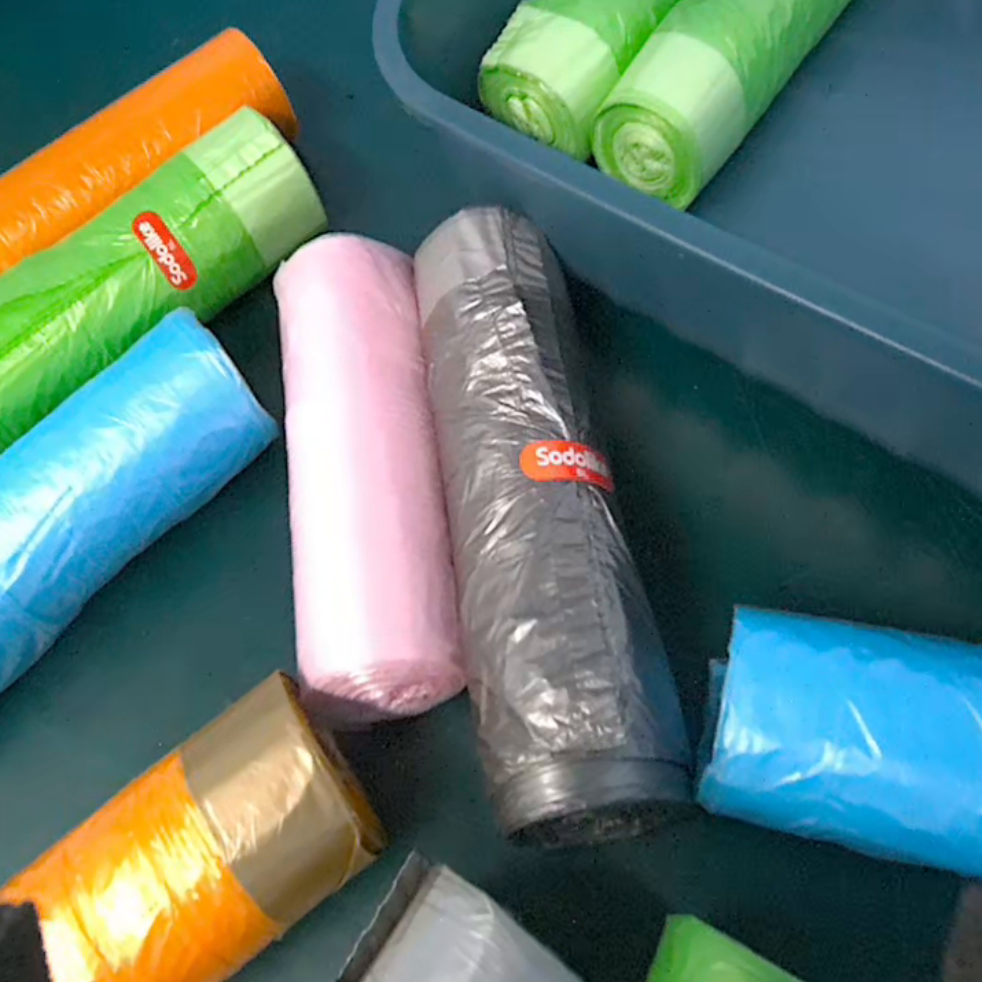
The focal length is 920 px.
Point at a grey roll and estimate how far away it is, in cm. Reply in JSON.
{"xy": [583, 739], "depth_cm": 18.8}
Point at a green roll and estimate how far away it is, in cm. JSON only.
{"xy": [747, 24], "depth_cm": 28.8}
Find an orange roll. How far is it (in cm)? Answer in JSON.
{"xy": [96, 161], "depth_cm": 32.3}
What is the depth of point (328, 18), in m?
0.406
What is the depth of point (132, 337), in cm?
29.6
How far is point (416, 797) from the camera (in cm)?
23.4
